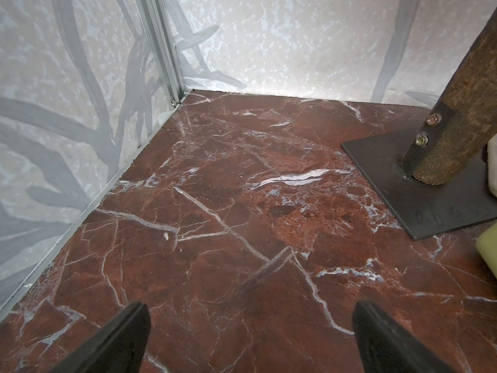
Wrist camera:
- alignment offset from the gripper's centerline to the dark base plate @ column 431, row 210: Right 18.5 cm and down 2.8 cm.
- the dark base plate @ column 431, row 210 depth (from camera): 21.8 cm.
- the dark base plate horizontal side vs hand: Right.
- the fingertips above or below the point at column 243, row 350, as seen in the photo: Above.
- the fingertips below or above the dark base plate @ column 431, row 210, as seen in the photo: Below.
